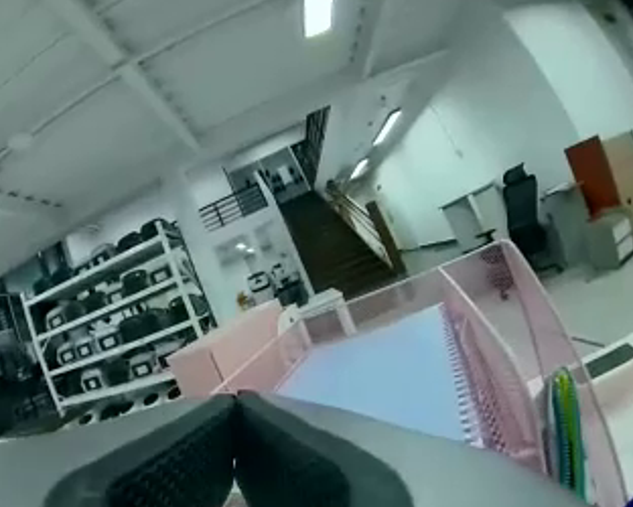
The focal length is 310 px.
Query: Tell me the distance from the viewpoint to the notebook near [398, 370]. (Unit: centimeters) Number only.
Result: 28.7
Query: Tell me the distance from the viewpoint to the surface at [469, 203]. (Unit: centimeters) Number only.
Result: 404.3
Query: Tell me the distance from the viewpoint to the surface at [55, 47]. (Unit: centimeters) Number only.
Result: 119.1
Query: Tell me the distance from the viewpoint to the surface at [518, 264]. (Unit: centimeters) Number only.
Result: 35.9
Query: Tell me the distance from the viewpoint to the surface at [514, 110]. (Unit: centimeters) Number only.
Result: 293.4
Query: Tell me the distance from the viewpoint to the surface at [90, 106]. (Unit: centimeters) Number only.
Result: 182.0
